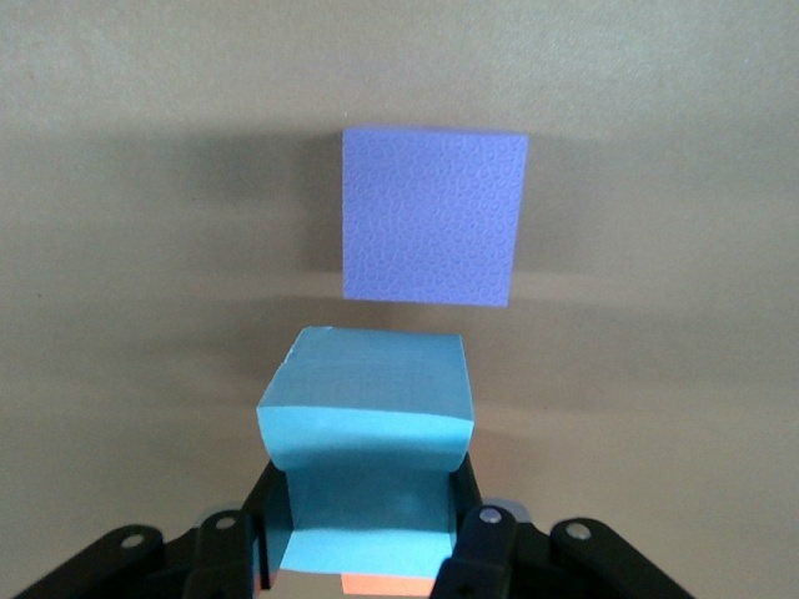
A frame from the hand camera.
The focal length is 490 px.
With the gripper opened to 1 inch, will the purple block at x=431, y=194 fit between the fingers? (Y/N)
N

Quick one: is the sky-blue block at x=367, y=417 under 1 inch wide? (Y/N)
N

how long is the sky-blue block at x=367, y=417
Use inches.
The maximum extent of the sky-blue block at x=367, y=417 is roughly 3.2 inches.

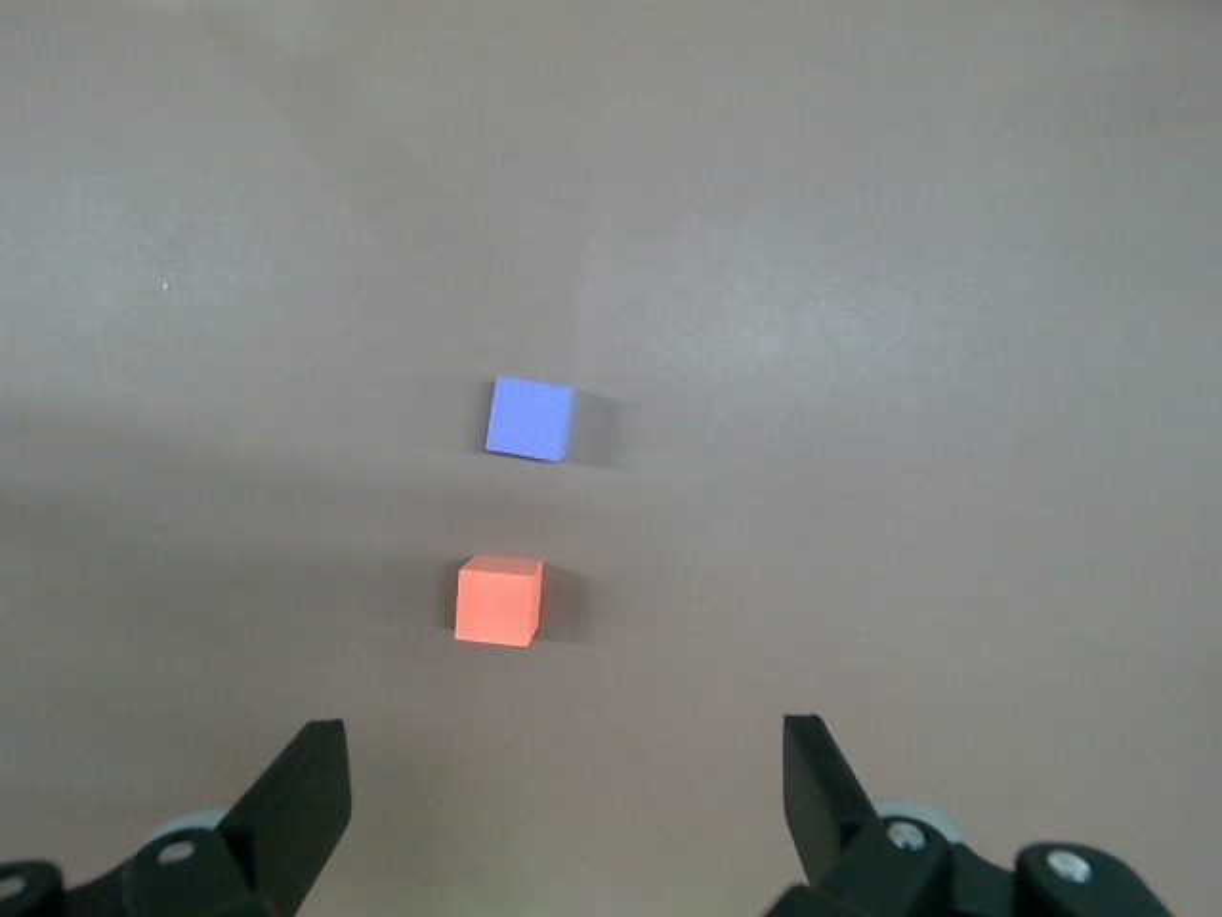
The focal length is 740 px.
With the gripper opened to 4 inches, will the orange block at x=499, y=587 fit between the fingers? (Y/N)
Y

